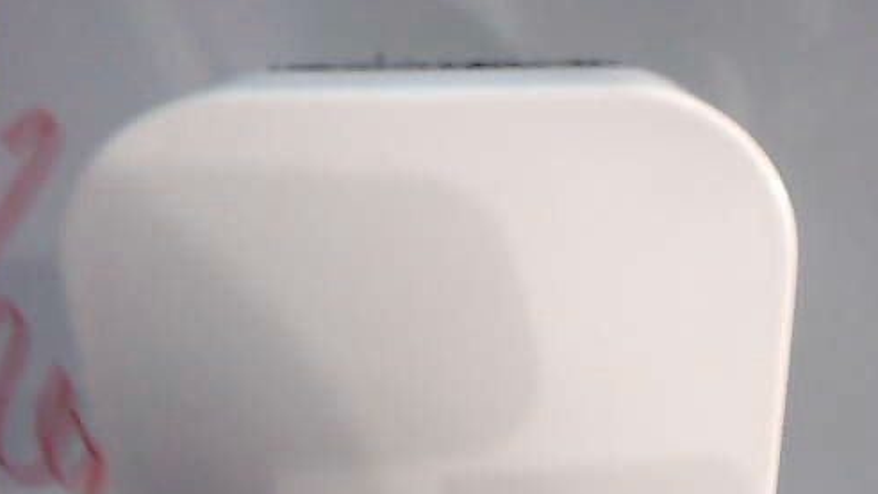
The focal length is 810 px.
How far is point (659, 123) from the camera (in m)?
0.07
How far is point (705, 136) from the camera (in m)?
0.07
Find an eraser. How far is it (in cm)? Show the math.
Location: (447, 370)
Opposite edges: (88, 387), (786, 387)
Size in pixels = 786 − 88 = 698 px
True size ≈ 6.7 cm
Depth = focal length × true size ÷ size in pixels = 810 × 6.7 ÷ 698 = 7.8 cm
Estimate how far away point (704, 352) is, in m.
0.08
